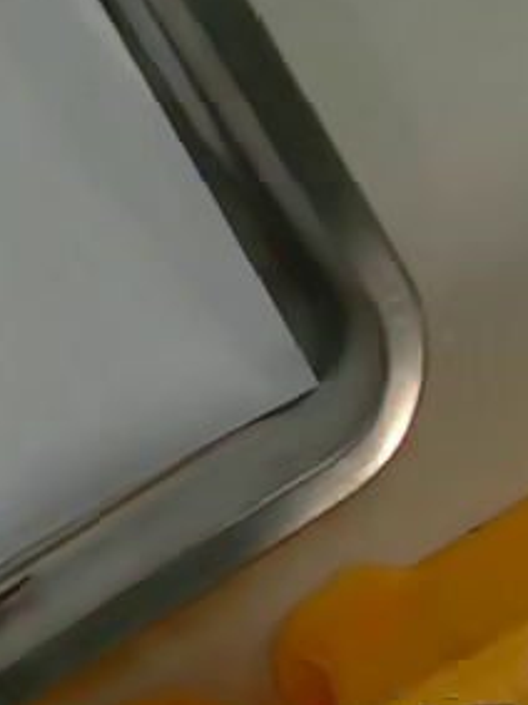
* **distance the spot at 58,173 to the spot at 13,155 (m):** 0.011
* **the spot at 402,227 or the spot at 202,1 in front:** spot at 202,1
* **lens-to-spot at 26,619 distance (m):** 0.236
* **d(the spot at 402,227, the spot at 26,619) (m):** 0.133
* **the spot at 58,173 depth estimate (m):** 0.229
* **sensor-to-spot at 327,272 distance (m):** 0.231
